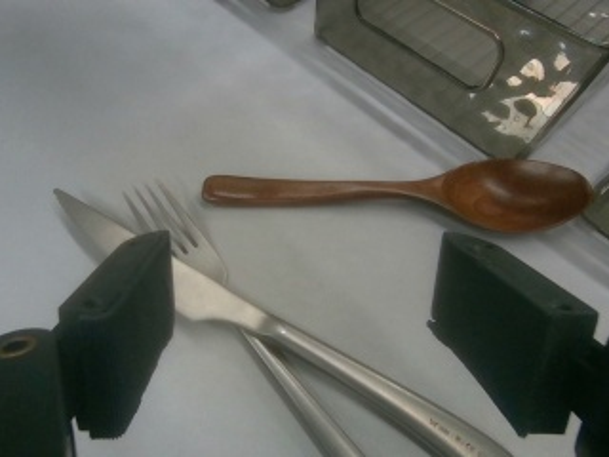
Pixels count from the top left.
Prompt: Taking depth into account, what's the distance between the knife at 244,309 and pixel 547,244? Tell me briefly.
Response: Best guess: 147 mm.

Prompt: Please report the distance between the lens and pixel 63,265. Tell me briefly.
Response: Around 191 mm.

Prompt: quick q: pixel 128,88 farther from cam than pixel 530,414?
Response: yes

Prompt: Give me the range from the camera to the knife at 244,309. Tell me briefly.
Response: Depth: 176 mm.

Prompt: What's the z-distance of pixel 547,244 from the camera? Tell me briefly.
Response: Close to 209 mm.

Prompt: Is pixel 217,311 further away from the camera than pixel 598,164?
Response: no

